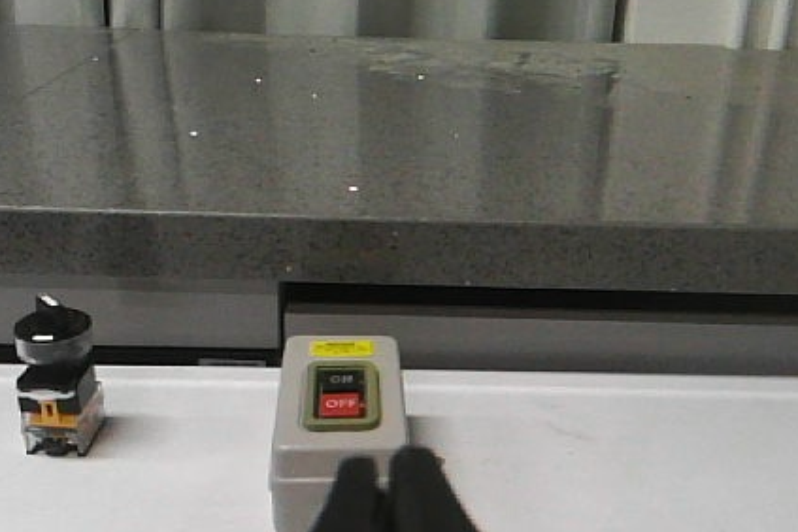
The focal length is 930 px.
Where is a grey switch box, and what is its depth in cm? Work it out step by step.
Position in the image: (340, 406)
Endpoints: (274, 439), (406, 439)
Apparent span = 406 - 274 = 132 px
Real span: about 5.5 cm
Distance = focal length * real span / apparent span = 930 * 5.5 / 132 = 38.8 cm
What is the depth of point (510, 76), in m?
0.880
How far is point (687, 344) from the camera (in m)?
0.541
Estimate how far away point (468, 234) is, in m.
0.500
